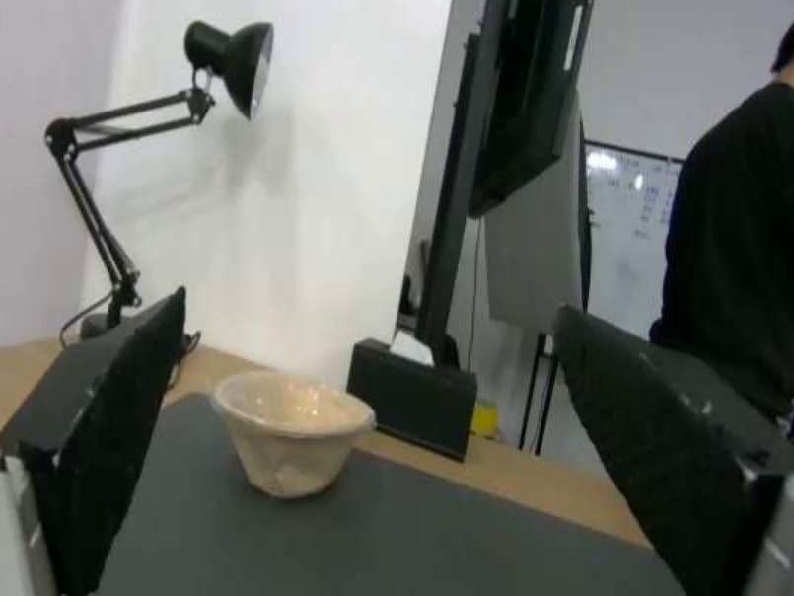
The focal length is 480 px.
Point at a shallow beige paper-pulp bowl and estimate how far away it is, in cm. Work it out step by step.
Location: (293, 444)
Edge pixels: (210, 395), (345, 462)
Apparent size = sqrt((345 - 210)**2 + (462 - 395)**2) = 151 px
Physical size ~ 14.7 cm
Distance = focal length * physical size / apparent size = 480 * 14.7 / 151 = 46.7 cm
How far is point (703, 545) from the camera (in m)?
0.089
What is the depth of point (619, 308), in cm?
257.6
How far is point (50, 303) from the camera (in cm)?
98.5
